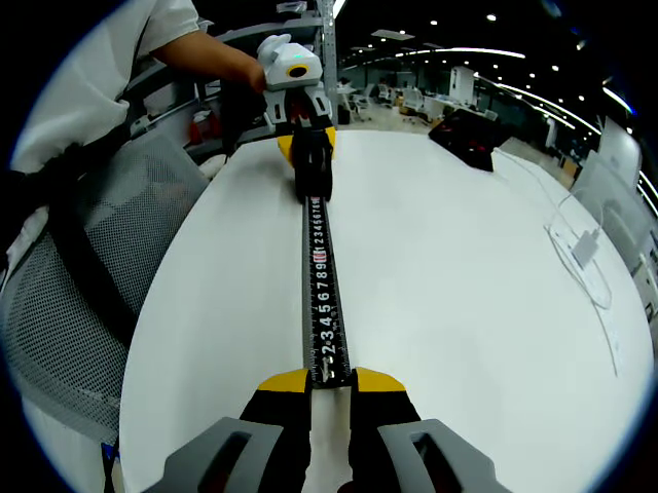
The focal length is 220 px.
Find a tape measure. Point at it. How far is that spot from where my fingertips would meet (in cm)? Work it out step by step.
Where the fingertips would meet: at (338, 360), depth ≈ 12.5 cm
Tape measure: at (325, 348), depth ≈ 12.7 cm
Ahead = object depth − fingertip depth = 12.7 − 12.5 = 0.2 cm
Right of the fingertips ≈ -0.8 cm
Down from the fingertips ≈ -0.8 cm
Distance = √(ahead² + right² + down²) = √(0.2² + (-0.8)² + (-0.8)²) = 1.1 cm
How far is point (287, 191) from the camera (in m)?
0.28
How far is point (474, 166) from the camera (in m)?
0.36
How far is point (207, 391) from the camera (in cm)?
11.7
